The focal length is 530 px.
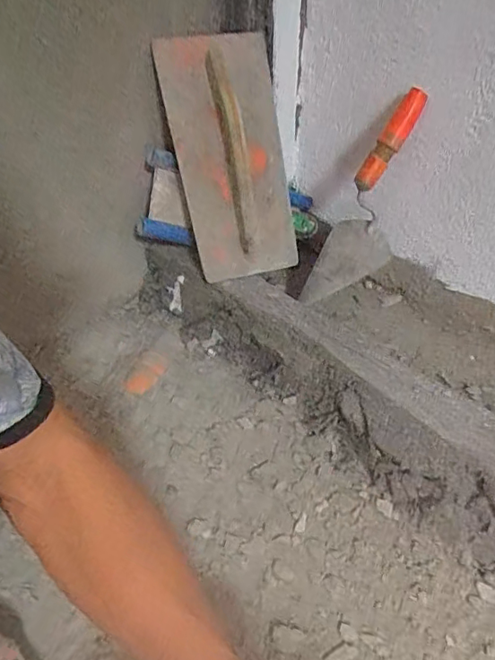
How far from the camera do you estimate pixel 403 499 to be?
21.90 inches

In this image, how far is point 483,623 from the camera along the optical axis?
47.0 centimetres

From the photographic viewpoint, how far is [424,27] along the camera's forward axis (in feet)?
1.850

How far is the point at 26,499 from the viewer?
320 mm

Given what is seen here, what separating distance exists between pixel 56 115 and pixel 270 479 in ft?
1.655

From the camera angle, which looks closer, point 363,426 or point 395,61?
point 363,426

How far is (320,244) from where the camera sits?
887mm

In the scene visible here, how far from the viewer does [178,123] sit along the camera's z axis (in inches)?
27.27

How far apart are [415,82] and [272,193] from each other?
232mm

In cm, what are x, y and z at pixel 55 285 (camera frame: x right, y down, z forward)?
(-26.9, -6.2, 73.9)

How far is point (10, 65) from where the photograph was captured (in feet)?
1.907

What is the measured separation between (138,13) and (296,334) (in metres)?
0.432

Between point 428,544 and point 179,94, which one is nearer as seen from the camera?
point 428,544

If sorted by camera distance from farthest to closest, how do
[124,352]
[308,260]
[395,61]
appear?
1. [308,260]
2. [124,352]
3. [395,61]

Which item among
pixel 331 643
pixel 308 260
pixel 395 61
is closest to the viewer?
pixel 331 643

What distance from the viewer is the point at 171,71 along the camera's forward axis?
0.669m

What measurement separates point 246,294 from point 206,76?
0.284 meters

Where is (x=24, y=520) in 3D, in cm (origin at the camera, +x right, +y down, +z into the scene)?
(-13.8, 11.8, 32.6)

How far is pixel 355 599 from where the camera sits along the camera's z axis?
49.1 cm

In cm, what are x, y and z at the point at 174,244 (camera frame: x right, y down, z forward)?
(-10.9, -12.8, 78.7)

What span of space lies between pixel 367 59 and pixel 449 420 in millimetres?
465

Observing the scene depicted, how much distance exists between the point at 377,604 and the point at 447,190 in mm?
530
